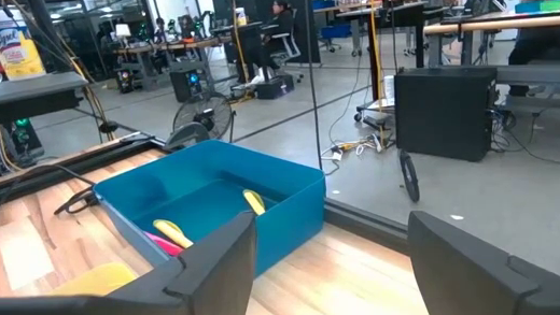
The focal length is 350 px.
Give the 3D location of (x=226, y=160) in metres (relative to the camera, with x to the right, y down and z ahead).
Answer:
(-0.081, 0.005, 0.546)

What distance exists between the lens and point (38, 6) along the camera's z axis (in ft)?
3.916

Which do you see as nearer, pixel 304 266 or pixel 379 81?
pixel 304 266

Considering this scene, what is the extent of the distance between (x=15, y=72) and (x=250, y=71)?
14.021 ft

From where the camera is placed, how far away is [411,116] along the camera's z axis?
7.869ft

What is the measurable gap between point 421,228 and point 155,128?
4.458m

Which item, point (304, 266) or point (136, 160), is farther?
point (136, 160)

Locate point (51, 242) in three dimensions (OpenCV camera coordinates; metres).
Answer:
(-0.306, 0.115, 0.482)

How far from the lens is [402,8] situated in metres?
2.508

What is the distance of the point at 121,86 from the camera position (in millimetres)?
5931

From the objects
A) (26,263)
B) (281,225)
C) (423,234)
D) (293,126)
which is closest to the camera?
(423,234)

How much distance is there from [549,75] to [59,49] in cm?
239.1

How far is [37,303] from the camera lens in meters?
0.036

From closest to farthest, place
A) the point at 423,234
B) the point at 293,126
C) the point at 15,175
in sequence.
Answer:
the point at 423,234
the point at 15,175
the point at 293,126

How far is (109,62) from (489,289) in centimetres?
659.8

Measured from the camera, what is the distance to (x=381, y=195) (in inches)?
82.54

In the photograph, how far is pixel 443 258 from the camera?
8.2 cm

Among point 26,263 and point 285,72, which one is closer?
point 26,263

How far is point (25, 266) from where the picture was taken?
438mm

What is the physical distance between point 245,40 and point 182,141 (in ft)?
15.109

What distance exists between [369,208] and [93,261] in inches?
69.00

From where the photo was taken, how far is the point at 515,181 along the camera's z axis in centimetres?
196.8

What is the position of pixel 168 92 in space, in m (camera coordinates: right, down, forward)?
(-1.871, -1.088, 6.058)
